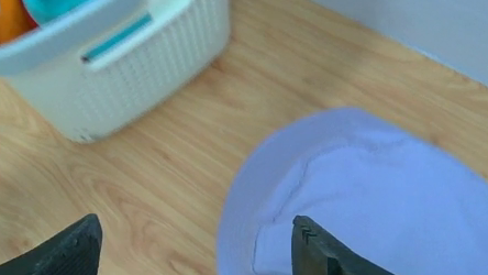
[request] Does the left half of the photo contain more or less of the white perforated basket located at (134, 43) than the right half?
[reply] More
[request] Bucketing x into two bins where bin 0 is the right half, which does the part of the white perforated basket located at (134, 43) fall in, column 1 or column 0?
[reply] Column 1
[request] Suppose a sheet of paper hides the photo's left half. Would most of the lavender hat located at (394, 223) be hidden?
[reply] No
